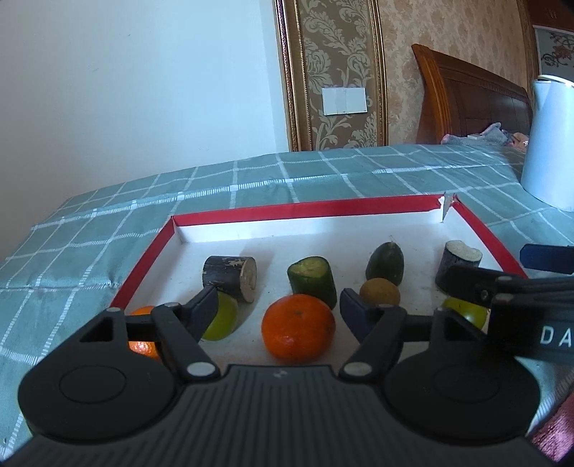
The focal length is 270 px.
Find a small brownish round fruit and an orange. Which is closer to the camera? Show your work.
Small brownish round fruit: pixel (377, 291), depth ≈ 16.8 cm
Orange: pixel (297, 326), depth ≈ 14.1 cm
Comparison: 14.1 < 16.8
Closer: orange
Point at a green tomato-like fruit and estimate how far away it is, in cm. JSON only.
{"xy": [222, 326], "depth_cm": 16.3}
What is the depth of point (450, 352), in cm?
5.8
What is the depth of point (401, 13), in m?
0.748
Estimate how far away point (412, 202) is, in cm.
26.4
